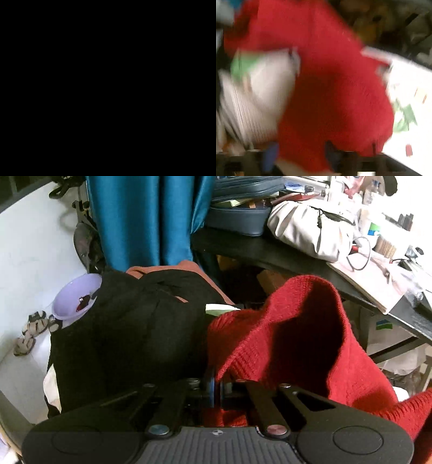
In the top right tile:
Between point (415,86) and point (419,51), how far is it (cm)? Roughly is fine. 25
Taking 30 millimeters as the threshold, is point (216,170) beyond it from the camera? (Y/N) Y
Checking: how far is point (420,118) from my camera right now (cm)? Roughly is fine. 26
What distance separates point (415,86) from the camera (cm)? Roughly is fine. 30
